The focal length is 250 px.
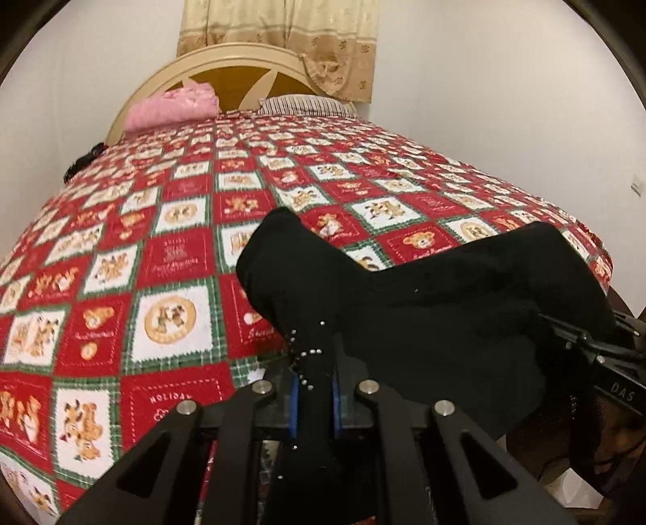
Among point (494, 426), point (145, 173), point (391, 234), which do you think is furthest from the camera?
point (145, 173)

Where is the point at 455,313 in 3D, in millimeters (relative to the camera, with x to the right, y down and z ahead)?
(94, 25, 146)

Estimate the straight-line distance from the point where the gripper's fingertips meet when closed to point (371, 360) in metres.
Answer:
0.035

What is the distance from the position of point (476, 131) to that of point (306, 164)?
59.33 inches

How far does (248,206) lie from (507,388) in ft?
1.188

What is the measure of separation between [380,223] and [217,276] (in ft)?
0.656

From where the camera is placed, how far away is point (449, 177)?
565mm

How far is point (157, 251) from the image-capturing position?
0.823 feet

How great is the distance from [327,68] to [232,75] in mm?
685

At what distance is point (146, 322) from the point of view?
0.179 meters

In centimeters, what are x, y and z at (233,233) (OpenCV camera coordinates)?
(-10.1, -5.2, 28.8)

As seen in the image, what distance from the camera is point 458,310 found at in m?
0.146

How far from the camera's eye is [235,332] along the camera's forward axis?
0.184m

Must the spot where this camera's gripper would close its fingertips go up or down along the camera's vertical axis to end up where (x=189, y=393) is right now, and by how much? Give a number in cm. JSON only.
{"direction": "down", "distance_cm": 4.7}

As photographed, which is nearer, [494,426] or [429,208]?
[494,426]

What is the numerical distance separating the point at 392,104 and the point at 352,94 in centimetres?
42.3

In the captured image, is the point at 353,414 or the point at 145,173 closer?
the point at 353,414

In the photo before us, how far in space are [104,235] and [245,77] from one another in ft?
5.339

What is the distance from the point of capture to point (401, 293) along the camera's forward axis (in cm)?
15.8

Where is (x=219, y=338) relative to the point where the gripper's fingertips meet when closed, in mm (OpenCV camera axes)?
(-75, 14, 48)

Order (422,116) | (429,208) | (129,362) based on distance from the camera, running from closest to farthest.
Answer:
(129,362), (429,208), (422,116)

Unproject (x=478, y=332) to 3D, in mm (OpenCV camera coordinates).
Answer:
(108, 38, 136)

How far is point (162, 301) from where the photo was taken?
19.9cm

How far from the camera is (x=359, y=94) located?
1.548 m

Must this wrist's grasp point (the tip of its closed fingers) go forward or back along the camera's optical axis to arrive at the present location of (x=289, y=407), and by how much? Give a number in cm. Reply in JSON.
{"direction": "back", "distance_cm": 5.9}

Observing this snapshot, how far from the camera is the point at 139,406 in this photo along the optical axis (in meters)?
0.125

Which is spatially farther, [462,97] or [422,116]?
[422,116]
